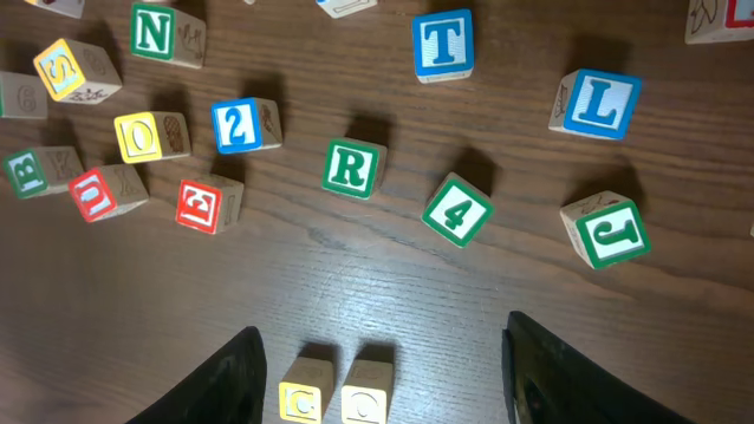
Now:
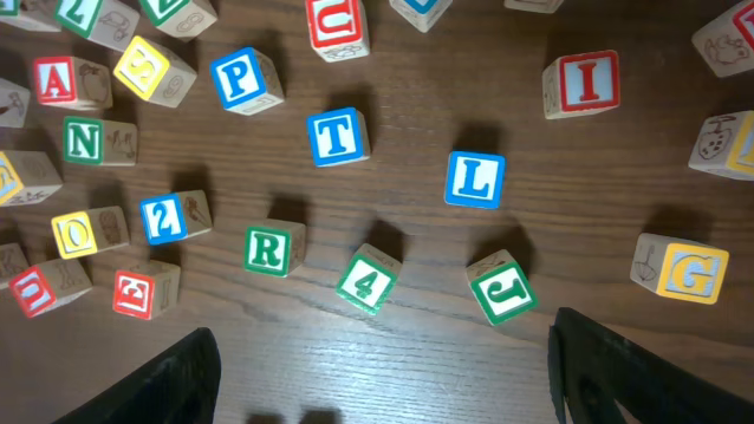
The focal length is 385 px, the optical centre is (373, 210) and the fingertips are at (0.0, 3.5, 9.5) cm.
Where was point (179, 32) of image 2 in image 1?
out of view
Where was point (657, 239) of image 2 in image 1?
out of view
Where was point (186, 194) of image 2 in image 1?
[261, 101]
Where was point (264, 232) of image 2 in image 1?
[348, 147]
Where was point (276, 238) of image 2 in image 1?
[362, 155]
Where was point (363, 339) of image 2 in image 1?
[435, 275]
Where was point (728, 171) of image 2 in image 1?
out of view
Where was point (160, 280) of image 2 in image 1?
[226, 194]
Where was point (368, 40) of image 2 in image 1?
out of view
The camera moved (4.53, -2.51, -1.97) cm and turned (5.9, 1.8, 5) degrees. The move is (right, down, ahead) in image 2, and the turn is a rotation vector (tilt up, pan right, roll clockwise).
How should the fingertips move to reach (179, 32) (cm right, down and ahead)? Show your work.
Match in image 1: out of view, so can't triangulate
Depth ≈ 24.9 cm
Right of the camera ≈ -12.7 cm
Down from the camera ≈ -11.7 cm
From the fingertips = (right, down, depth) - fingertips = (-12.7, -11.7, 24.9) - (0.0, 3.5, 9.5) = (-12.7, -15.2, 15.4) cm
Between the fingers? no
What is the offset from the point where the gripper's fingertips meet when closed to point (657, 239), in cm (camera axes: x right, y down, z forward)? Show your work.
Match in image 1: out of view, so can't triangulate
Depth ≈ 21.5 cm
Right of the camera ≈ 16.1 cm
Down from the camera ≈ 1.6 cm
From the fingertips = (right, down, depth) - fingertips = (16.1, 1.6, 21.5) - (0.0, 3.5, 9.5) = (16.1, -1.9, 12.0) cm
Between the fingers? no
